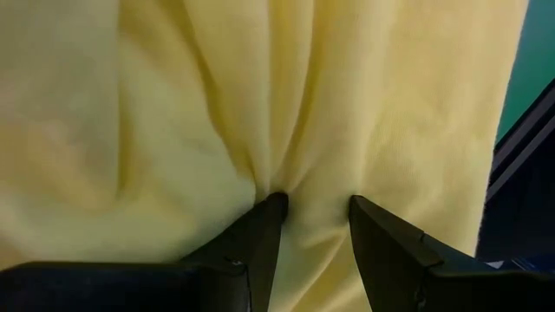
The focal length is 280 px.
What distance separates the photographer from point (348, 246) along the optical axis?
113 mm

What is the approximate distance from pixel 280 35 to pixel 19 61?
69mm

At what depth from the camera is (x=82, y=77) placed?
75 millimetres

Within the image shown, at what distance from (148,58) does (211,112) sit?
23 millimetres

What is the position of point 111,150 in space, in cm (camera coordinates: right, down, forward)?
(-5.0, -0.2, 8.2)

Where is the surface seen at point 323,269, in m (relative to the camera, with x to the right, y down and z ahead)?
(0.017, 0.044, 0.112)

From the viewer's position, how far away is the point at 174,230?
0.090 metres

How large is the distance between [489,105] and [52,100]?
15.7cm

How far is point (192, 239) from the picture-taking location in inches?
3.64

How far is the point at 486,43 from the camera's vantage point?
113mm

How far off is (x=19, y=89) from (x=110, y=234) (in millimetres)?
46

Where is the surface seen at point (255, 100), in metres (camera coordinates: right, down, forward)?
(-0.008, -0.018, 0.088)

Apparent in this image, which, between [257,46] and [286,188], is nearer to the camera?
[257,46]

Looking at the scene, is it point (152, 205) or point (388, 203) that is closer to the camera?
point (152, 205)

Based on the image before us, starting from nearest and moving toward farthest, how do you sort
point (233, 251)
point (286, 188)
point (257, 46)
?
point (233, 251), point (257, 46), point (286, 188)

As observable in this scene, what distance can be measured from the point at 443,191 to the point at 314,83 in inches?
2.98

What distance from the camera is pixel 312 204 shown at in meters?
0.104

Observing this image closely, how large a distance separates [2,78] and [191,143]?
0.048m

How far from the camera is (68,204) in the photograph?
0.083 metres

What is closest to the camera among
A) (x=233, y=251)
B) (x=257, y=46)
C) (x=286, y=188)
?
(x=233, y=251)

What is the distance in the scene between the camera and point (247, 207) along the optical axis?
98 millimetres

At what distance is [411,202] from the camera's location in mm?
117

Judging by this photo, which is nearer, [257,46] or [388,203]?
[257,46]
